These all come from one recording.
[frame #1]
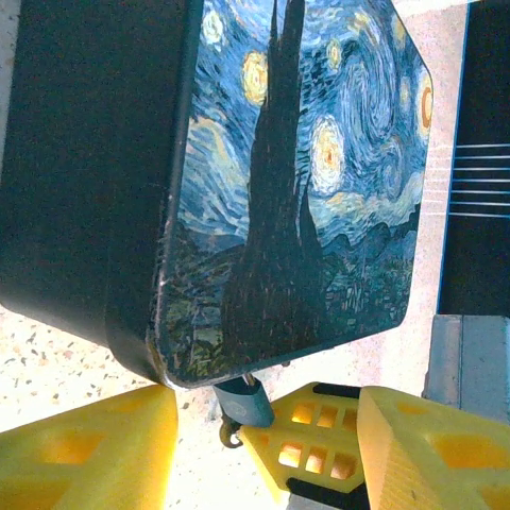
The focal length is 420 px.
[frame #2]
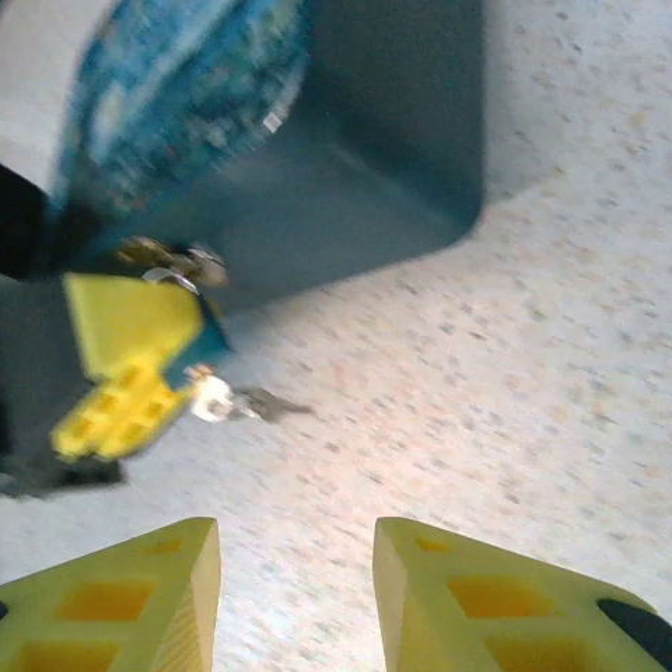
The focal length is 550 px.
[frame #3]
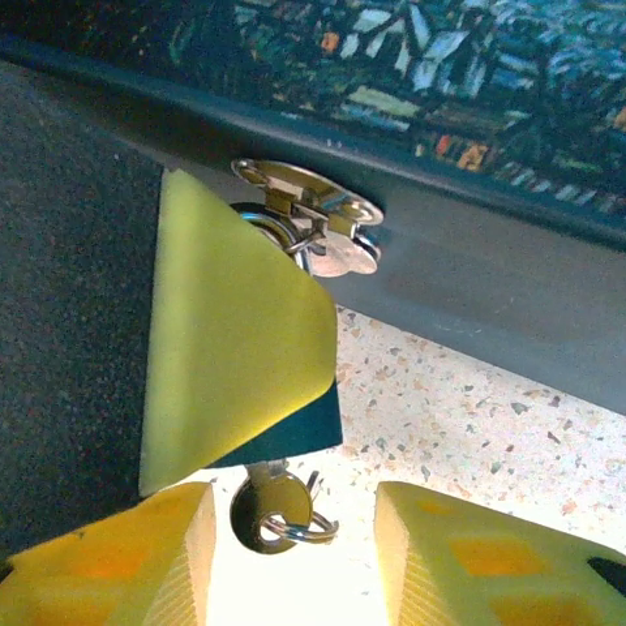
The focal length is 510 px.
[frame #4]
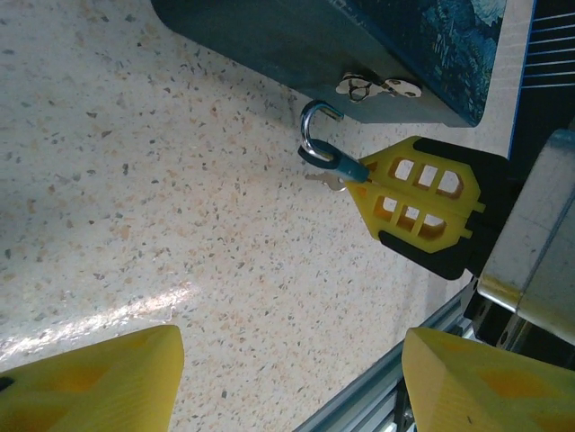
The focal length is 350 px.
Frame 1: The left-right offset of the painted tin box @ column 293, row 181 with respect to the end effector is 7 mm right.
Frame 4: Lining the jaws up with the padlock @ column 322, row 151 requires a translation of 12 mm right and 32 mm up.
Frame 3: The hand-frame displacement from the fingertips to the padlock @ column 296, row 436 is 0 mm right, 19 mm up and 3 mm back.
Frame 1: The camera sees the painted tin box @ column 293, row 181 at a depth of 109 mm.
